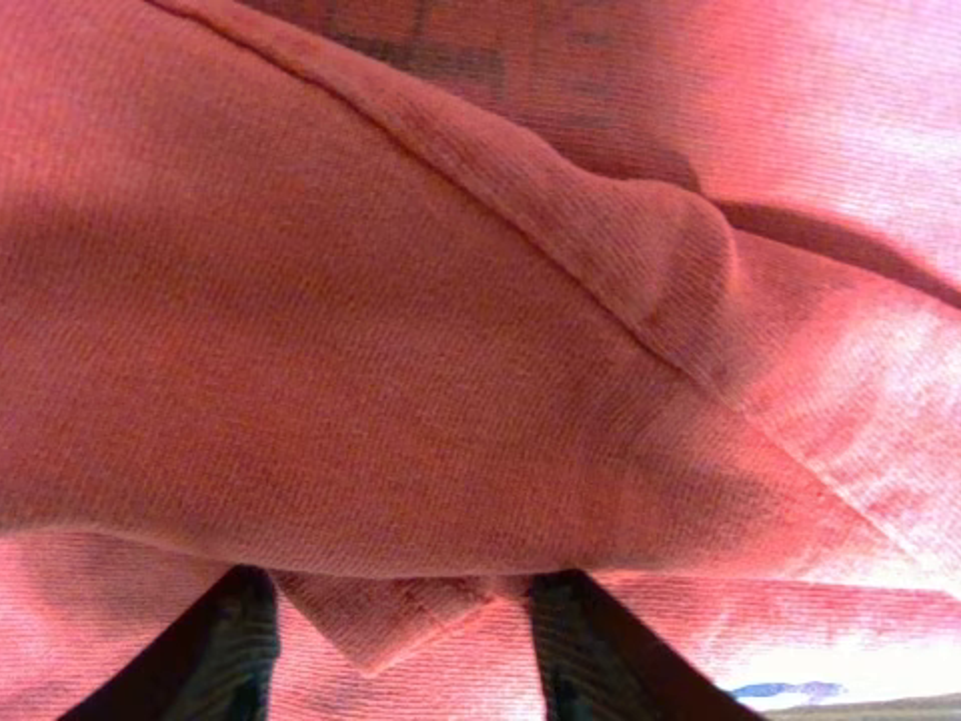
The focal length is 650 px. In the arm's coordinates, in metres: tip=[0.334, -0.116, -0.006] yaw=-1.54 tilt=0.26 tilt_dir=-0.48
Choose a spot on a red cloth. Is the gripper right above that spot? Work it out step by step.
Red cloth: at (215, 307)
Going straight down, the gripper lands at: (399, 591)
Gap right in the image ≈ -0.024 m
Gap up in the image ≈ 0.042 m
Image right, in the arm's axes = (cos(yaw), sin(yaw)) = (cos(-1.54), sin(-1.54)) = (0.031, -1.000)
Image up, in the arm's axes = (-sin(yaw), cos(yaw)) = (1.000, 0.031)
Move = gap right × image right + gap up × image up = -0.024 × (0.031, -1.000) + 0.042 × (1.000, 0.031) = (0.041, 0.025) m
Goal = tip + move = (0.334, -0.116) + (0.041, 0.025) = (0.375, -0.091) m
Length of the move = √(0.041² + 0.025²) = 0.048 m
Lined up (within 0.02 m)? 0.048 ≥ 0.02, so no
